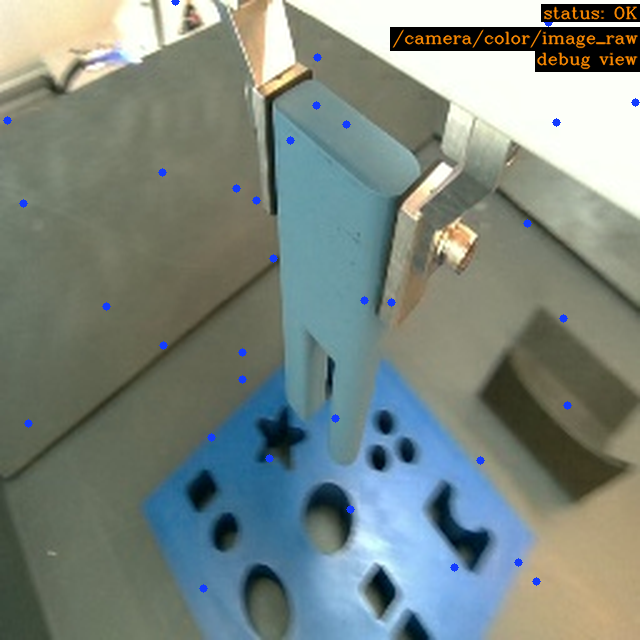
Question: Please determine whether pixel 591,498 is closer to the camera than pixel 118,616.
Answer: no

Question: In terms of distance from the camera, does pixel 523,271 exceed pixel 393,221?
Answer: yes

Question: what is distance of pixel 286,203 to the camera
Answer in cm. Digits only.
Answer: 15.1

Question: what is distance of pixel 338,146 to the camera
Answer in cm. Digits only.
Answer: 12.1

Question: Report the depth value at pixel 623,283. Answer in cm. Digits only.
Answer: 49.8

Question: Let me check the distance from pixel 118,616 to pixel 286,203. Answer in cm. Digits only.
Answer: 31.2

